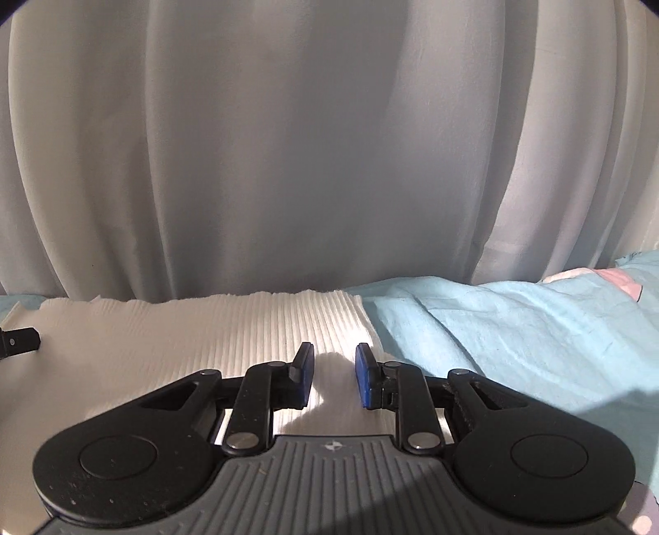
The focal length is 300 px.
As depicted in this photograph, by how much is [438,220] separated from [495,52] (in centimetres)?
18.0

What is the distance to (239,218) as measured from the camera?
28.1 centimetres

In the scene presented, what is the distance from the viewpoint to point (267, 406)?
71 millimetres

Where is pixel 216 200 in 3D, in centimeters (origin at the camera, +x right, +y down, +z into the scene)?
(-10.3, -7.4, 26.6)

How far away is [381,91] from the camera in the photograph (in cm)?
21.9

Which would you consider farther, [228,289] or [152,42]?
[228,289]

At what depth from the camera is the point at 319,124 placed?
0.234 meters

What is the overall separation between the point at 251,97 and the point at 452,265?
0.270 metres

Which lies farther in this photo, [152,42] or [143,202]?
[143,202]

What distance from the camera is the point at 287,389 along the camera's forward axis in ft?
0.306

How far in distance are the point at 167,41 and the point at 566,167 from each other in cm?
39.9

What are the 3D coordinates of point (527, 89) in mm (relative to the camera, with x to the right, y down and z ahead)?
(189, -184, 211)

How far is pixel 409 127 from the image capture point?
24.0cm

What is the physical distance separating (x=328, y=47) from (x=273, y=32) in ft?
0.147

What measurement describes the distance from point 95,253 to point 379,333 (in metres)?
0.309

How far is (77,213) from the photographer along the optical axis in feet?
0.787

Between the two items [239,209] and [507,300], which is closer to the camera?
[507,300]

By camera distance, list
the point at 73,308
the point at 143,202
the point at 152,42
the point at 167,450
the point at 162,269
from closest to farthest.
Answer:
the point at 167,450 → the point at 152,42 → the point at 73,308 → the point at 143,202 → the point at 162,269

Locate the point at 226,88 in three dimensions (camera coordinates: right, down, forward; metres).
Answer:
(-0.082, -0.154, 0.204)

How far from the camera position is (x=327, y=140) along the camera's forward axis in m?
0.244

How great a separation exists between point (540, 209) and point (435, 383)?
0.298 metres

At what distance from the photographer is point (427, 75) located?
21.0 centimetres

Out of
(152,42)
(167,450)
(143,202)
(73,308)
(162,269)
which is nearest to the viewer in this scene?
(167,450)
